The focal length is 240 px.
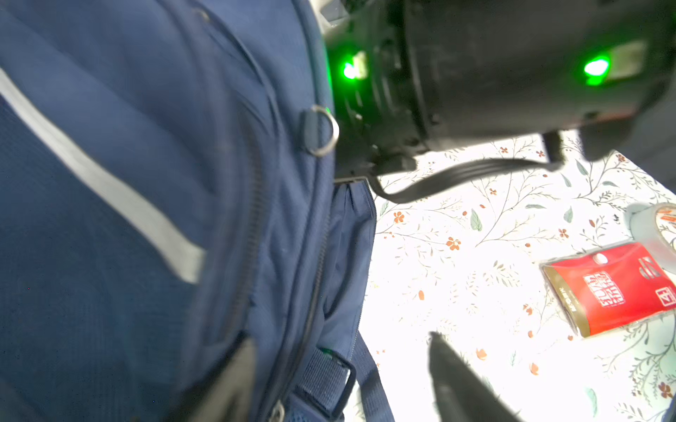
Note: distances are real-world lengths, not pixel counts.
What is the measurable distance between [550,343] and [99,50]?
40.7 centimetres

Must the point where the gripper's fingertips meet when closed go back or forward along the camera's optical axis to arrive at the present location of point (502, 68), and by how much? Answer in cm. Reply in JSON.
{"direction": "back", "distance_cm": 3.4}

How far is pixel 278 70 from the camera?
8.2 cm

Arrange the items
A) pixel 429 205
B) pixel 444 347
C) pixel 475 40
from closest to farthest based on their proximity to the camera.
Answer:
pixel 475 40, pixel 444 347, pixel 429 205

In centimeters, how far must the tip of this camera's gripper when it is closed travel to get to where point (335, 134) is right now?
7.7

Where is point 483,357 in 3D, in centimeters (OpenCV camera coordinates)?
(15.6, 14.7, 25.2)

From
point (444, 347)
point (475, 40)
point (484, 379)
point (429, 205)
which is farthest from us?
point (429, 205)

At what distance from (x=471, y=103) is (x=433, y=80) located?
13 millimetres

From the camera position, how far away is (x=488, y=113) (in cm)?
6.8

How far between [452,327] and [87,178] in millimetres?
307

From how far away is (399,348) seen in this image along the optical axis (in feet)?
0.813

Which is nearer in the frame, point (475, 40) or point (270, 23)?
point (475, 40)

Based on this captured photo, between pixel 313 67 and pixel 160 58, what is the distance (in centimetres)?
4.6

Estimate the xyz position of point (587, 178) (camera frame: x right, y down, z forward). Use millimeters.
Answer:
(397, -48, 375)

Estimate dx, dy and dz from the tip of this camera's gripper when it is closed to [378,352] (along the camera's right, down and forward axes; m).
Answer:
(0.043, 0.086, 0.151)

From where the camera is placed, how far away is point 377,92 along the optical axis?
0.255ft

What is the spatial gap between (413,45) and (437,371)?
98 millimetres

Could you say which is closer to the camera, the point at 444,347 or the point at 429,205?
the point at 444,347

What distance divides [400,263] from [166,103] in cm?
26.8

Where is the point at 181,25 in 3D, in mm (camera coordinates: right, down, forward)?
(-45, -50, 68)

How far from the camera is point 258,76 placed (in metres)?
0.080

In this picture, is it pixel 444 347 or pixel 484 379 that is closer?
pixel 444 347

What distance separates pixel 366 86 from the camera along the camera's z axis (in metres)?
0.079

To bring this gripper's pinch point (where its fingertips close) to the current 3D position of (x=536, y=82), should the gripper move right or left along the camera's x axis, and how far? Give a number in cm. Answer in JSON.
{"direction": "right", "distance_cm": 5.0}

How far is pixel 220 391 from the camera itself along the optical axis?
7.0 cm

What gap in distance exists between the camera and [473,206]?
33.3 cm

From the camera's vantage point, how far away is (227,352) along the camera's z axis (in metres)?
0.078
